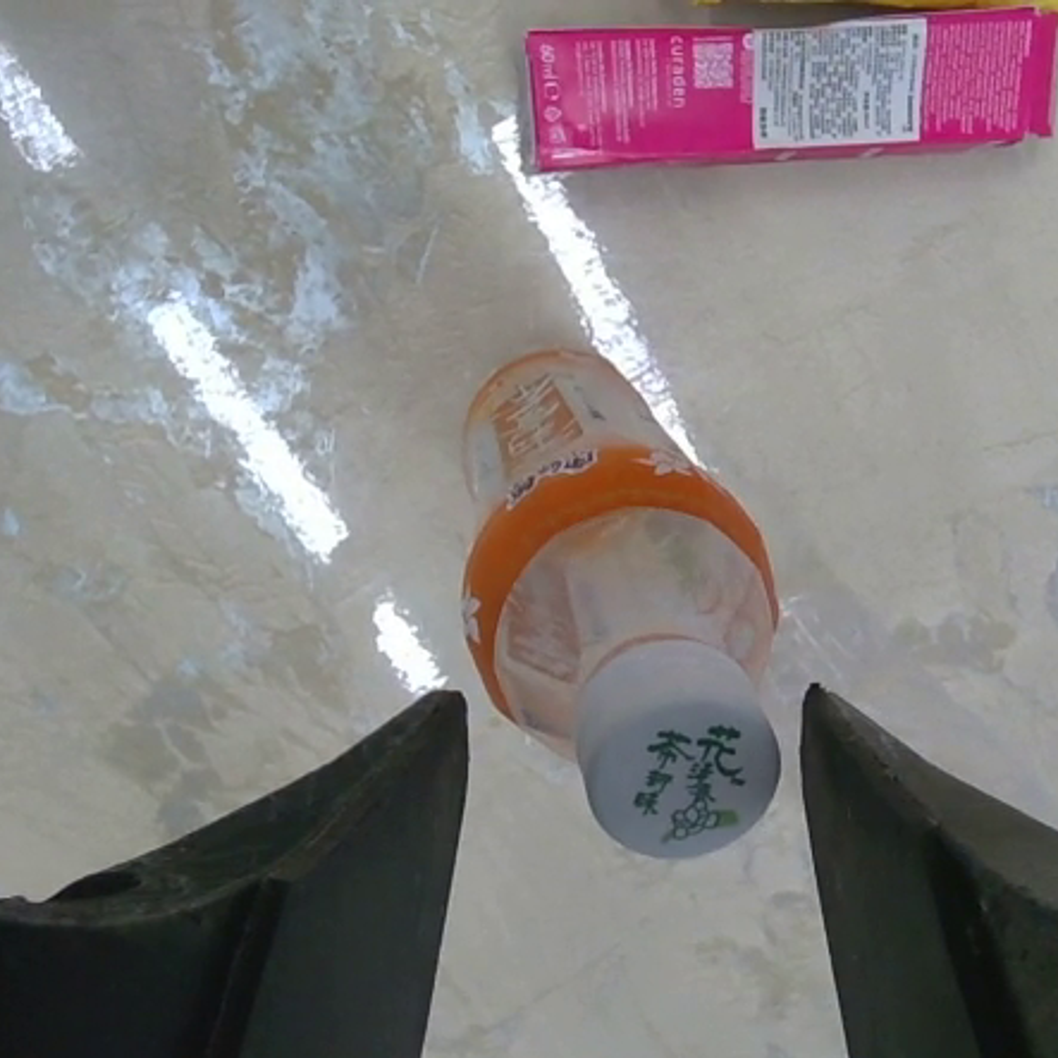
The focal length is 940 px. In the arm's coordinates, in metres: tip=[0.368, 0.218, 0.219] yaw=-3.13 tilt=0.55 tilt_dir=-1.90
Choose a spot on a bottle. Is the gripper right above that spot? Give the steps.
Bottle: pixel (617, 591)
Going straight down, the gripper lands at: (631, 700)
Gap right in the picture ≈ 0.001 m
Gap up in the picture ≈ 0.013 m
Picture right, in the arm's axes = (cos(yaw), sin(yaw)) = (cos(-3.13), sin(-3.13)) = (-1.000, -0.012)
Picture up, in the arm's axes = (-sin(yaw), cos(yaw)) = (0.012, -1.000)
Move = gap right · picture right + gap up · picture up = 0.001 · (-1.000, -0.012) + 0.013 · (0.012, -1.000) = (-0.001, -0.013) m
Goal = tip + move = (0.368, 0.218) + (-0.001, -0.013) = (0.367, 0.205) m
Distance to move = √((-0.001)² + (-0.013)²) = 0.013 m
Lined up (within 0.02 m)? 0.013 < 0.02, so yes
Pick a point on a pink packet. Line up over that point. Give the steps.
Pink packet: pixel (942, 82)
Going straight down, the gripper lands at: (631, 700)
Gap right in the picture ≈ 0.131 m
Gap up in the picture ≈ 0.114 m
Picture right, in the arm's axes = (cos(yaw), sin(yaw)) = (cos(-3.13), sin(-3.13)) = (-1.000, -0.012)
Picture up, in the arm's axes = (-sin(yaw), cos(yaw)) = (0.012, -1.000)
Move = gap right · picture right + gap up · picture up = 0.131 · (-1.000, -0.012) + 0.114 · (0.012, -1.000) = (-0.130, -0.116) m
Goal = tip + move = (0.368, 0.218) + (-0.130, -0.116) = (0.238, 0.102) m
Distance to move = √((-0.130)² + (-0.116)²) = 0.174 m
Already lined up (within 0.02 m)? 0.174 ≥ 0.02, so no
